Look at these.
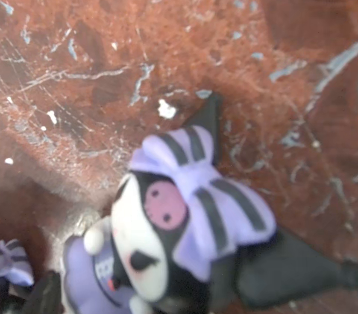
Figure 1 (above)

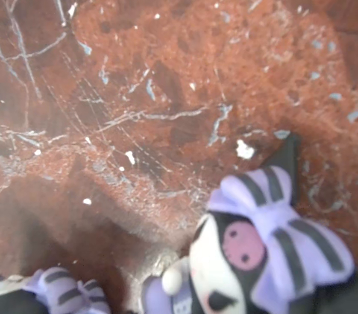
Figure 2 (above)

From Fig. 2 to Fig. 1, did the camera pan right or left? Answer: right
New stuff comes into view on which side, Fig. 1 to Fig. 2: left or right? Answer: left
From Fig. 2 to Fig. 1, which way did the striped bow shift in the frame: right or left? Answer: left
